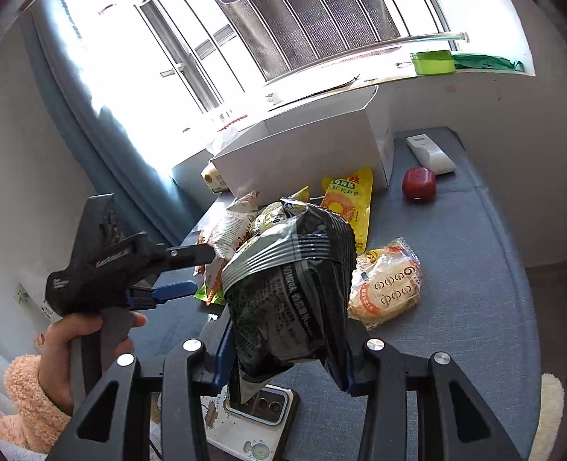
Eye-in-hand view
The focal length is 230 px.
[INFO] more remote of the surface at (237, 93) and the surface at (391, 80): the surface at (237, 93)
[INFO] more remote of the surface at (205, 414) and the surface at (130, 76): the surface at (130, 76)
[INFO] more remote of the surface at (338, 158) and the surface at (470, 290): the surface at (338, 158)
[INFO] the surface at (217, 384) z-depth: 6 cm
